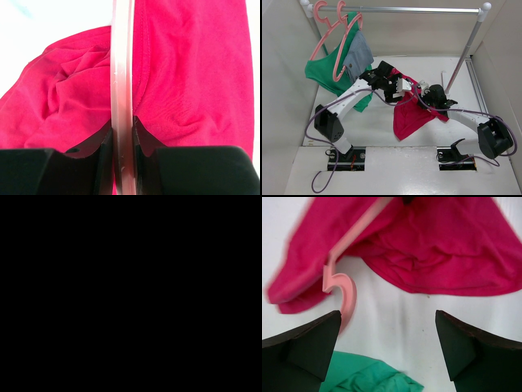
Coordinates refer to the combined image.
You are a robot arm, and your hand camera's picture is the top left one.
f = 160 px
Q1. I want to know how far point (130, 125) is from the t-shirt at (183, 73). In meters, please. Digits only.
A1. 0.105

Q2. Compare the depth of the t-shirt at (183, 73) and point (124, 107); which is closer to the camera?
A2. point (124, 107)

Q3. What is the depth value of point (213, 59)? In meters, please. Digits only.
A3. 0.188

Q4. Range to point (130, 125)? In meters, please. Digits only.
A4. 0.115

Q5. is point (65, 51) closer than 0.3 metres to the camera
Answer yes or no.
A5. Yes

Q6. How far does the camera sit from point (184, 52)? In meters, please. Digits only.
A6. 0.185

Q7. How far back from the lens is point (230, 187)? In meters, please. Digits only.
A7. 0.029

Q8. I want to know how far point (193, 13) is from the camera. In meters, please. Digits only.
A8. 0.183

